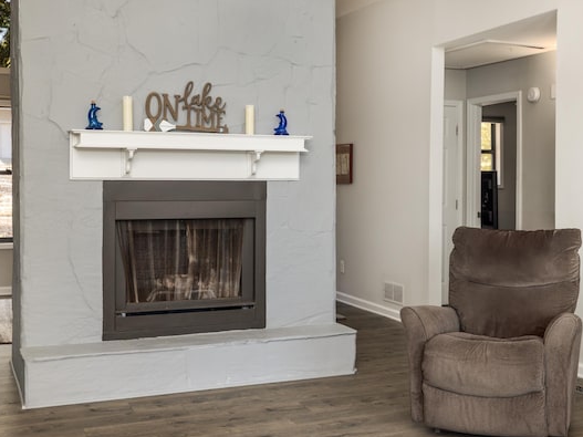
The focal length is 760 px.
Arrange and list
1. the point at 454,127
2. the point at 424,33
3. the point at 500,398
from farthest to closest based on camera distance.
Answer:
the point at 454,127
the point at 424,33
the point at 500,398

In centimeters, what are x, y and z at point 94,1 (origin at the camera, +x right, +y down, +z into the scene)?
(-110, -121, 425)

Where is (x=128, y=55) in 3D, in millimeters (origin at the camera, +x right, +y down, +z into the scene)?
(-931, -931, 4344)

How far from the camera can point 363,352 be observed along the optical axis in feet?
17.3

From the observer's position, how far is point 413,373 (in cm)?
365

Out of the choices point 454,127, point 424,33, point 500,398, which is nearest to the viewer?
point 500,398

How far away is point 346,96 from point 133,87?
3308 mm

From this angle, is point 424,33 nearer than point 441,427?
No

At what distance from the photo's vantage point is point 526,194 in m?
6.72

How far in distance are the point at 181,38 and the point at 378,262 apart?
3.16 m

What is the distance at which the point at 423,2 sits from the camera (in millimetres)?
6146

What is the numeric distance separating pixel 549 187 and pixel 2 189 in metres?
5.51

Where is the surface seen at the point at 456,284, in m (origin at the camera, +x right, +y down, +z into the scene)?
(0.90, 0.36, 4.12)

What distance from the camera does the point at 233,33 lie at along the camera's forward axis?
460 centimetres

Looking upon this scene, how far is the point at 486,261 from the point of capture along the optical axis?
13.2ft

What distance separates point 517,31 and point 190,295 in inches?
118

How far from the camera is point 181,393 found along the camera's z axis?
424 centimetres

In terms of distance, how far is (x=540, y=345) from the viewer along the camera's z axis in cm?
337

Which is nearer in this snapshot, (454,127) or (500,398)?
(500,398)

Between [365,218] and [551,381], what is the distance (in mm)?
3802

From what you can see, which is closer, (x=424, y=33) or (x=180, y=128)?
(x=180, y=128)

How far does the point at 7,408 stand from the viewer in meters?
3.97

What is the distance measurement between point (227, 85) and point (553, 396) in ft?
8.34
